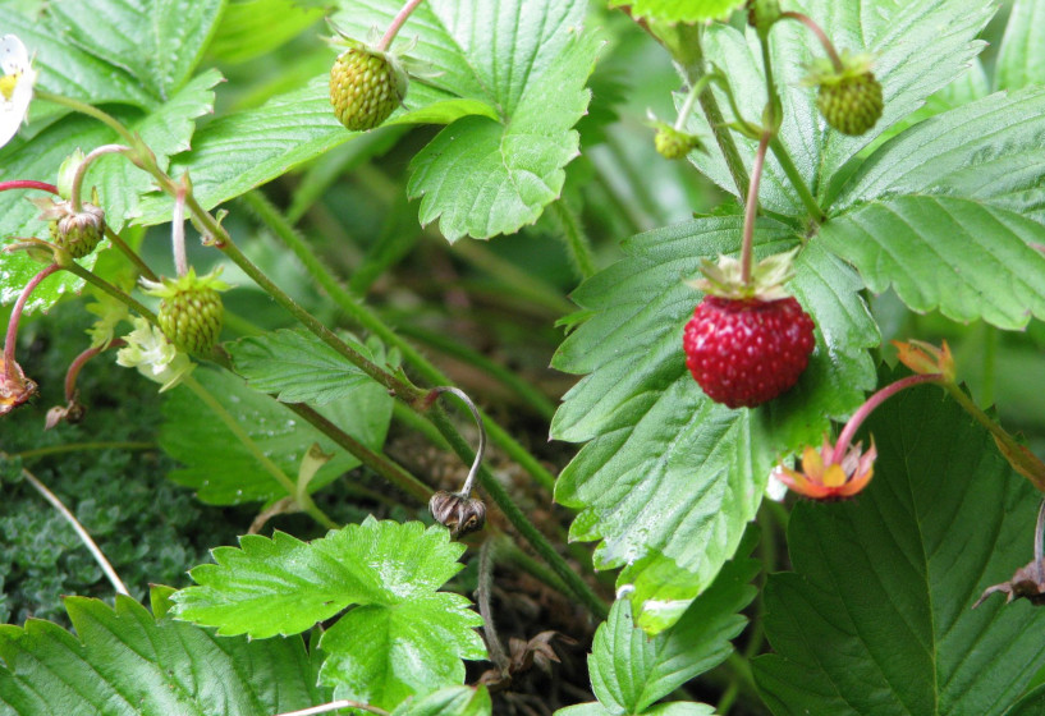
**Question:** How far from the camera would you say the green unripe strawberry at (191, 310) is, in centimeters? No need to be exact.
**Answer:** 15

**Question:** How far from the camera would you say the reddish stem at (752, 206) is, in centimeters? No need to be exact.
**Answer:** 14

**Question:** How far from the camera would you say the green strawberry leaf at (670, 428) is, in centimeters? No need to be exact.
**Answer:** 16

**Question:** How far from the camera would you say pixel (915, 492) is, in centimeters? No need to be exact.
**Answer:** 16

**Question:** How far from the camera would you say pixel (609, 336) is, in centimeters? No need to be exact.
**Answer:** 16

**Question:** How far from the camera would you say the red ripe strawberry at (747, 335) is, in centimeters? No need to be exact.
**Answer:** 14

